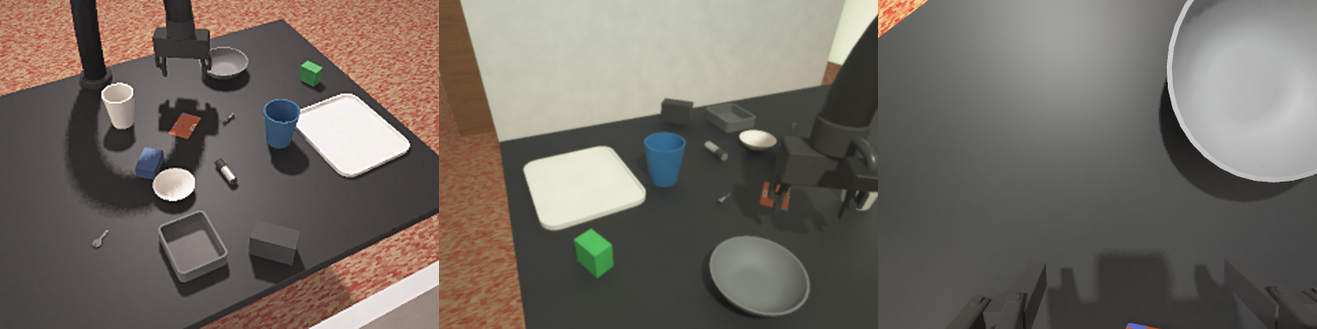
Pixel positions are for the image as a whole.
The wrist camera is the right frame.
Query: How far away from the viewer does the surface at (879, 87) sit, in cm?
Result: 16.7
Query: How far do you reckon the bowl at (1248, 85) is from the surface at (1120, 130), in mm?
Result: 101
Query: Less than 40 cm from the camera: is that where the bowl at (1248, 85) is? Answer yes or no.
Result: yes
